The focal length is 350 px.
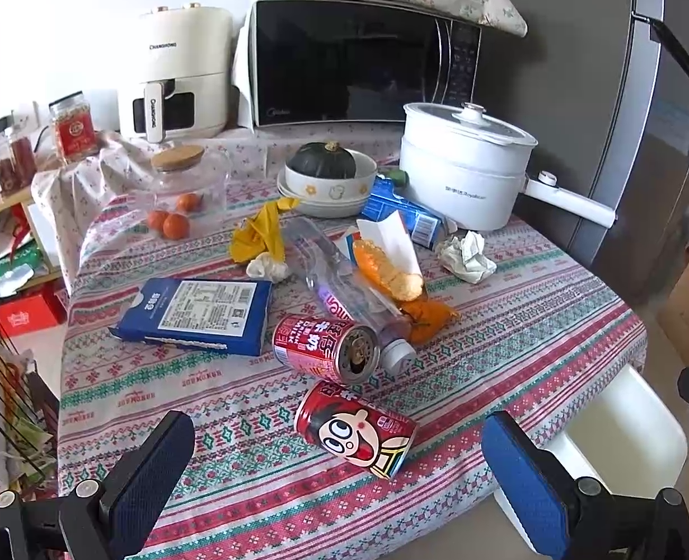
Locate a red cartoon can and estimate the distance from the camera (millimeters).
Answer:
[355,436], 221 millimeters

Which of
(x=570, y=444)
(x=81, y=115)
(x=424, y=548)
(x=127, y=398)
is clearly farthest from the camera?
(x=81, y=115)

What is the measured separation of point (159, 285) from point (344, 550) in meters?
0.333

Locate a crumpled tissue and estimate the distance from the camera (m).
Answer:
(467,257), 0.417 m

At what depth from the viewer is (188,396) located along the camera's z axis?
0.919 feet

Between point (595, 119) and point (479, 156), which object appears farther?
point (595, 119)

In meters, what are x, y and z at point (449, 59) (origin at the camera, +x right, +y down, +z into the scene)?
(0.208, -0.448, 0.565)

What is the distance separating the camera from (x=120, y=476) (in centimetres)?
6.2

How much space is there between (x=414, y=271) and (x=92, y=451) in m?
0.372

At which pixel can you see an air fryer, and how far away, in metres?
(183,72), 0.502 metres

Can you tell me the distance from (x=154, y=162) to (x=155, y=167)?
10 mm

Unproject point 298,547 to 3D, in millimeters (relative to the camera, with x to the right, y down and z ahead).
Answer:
(-33, 187, 187)

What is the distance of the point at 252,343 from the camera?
311mm

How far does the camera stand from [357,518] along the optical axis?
208mm

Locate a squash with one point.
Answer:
[322,161]

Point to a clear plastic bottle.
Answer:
(345, 288)

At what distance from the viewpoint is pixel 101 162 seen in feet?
1.675

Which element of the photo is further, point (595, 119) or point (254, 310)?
point (595, 119)

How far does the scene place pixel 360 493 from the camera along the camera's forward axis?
0.738ft

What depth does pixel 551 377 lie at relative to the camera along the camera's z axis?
317mm

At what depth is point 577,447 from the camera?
0.316 meters

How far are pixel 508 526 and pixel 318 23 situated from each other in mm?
910

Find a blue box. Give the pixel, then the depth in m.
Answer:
[200,316], 0.326 m
